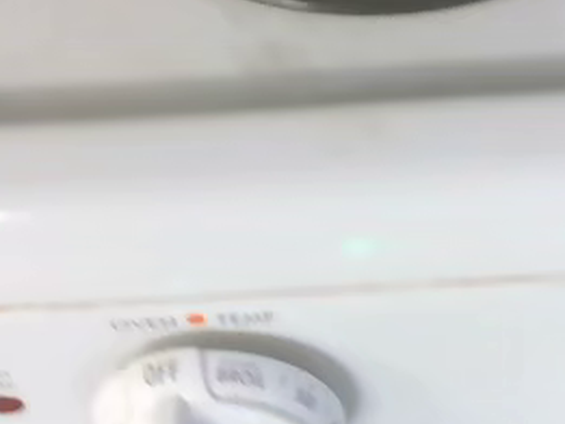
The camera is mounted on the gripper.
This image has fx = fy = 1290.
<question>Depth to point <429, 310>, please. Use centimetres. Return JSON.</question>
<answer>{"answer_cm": 29.2}</answer>
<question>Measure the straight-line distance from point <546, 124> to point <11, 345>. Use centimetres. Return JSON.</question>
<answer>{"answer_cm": 13.4}</answer>
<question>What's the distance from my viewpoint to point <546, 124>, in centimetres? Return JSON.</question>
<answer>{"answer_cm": 26.4}</answer>
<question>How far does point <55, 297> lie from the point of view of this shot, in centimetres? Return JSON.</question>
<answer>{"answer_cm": 29.2}</answer>
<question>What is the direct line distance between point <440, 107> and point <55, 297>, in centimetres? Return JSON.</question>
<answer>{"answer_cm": 9.6}</answer>
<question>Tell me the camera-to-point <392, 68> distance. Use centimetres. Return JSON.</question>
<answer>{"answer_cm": 28.0}</answer>
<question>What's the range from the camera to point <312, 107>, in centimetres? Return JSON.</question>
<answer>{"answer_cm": 27.3}</answer>
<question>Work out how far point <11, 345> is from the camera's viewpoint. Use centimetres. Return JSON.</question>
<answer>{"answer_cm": 30.7}</answer>
